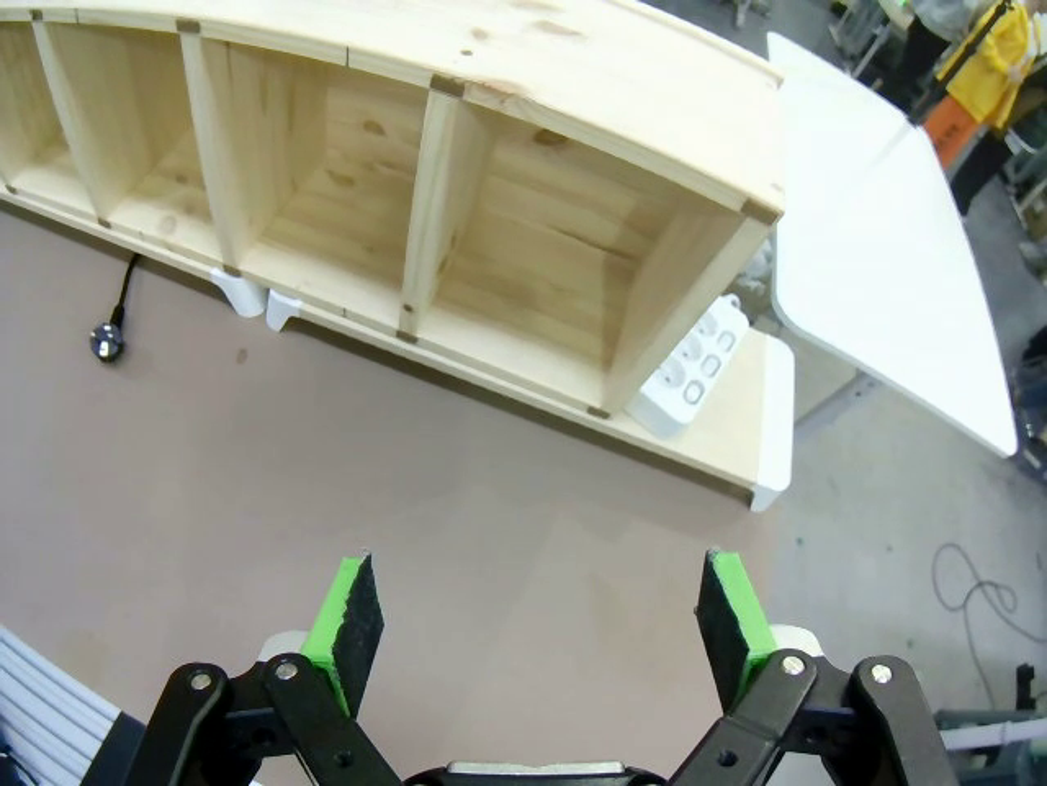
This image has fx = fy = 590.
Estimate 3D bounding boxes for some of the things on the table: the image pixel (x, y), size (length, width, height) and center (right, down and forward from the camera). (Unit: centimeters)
1. wooden board: [457, 141]; [12.8, 2.9, 31.2]; [-6.3, -12.8, 47.4] cm
2. black power plug: [107, 339]; [11.1, 4.1, 2.8]; [-42.4, -8.5, 51.4] cm

